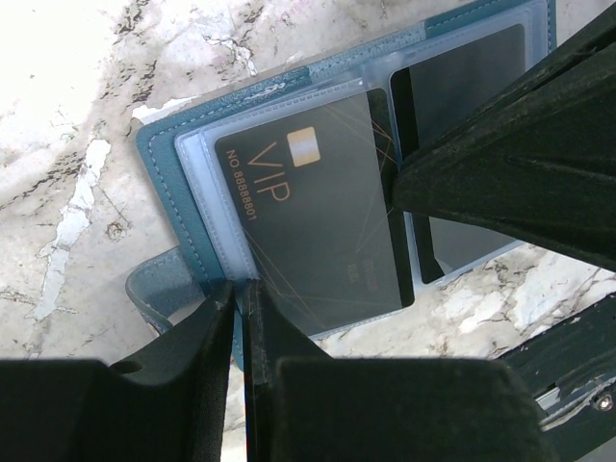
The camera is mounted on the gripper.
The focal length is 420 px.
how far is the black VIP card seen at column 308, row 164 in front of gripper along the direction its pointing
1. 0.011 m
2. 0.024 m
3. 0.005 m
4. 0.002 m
2. 0.024 m
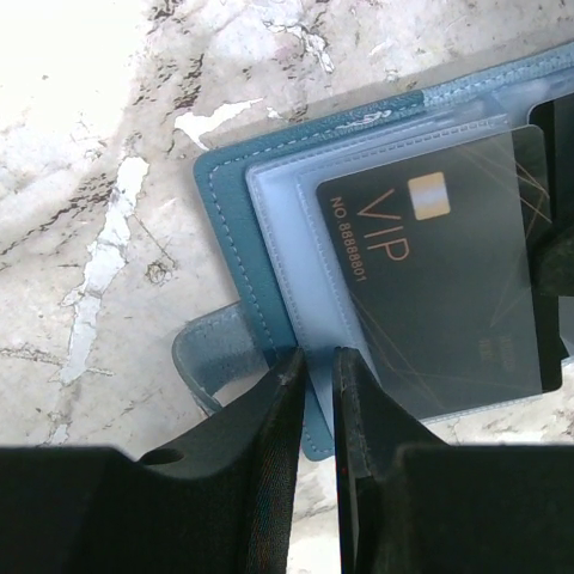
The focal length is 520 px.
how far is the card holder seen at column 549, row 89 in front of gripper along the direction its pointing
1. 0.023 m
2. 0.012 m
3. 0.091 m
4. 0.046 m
4. 0.046 m
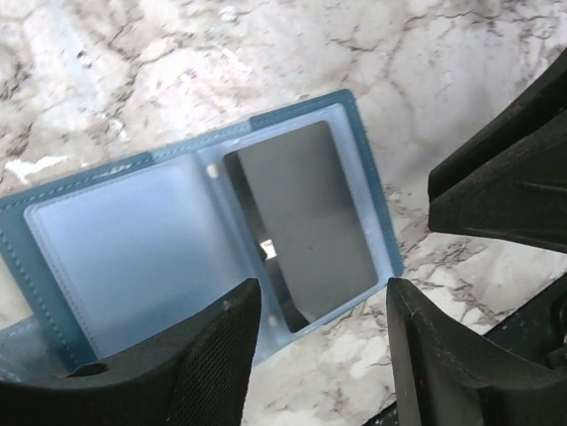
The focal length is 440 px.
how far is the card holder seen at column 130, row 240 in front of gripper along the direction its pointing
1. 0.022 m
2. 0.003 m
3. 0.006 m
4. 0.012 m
1. 0.022 m
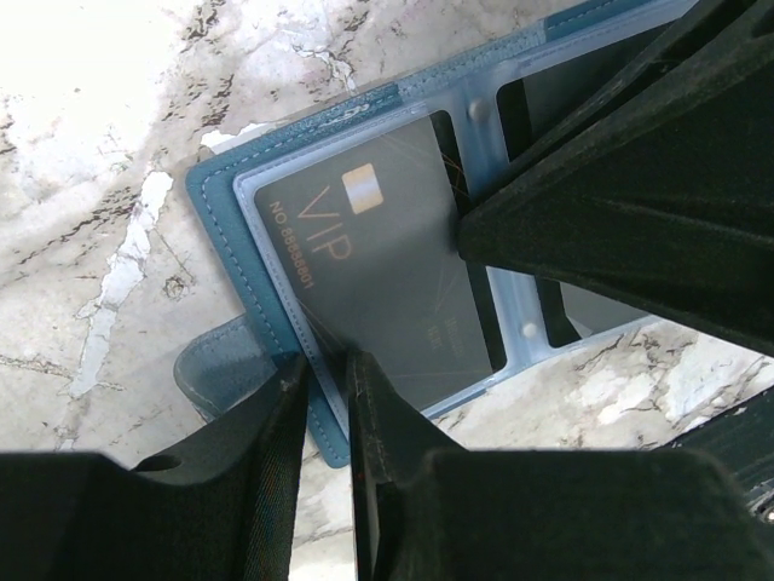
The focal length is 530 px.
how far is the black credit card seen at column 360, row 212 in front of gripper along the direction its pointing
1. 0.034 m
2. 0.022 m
2. 0.022 m
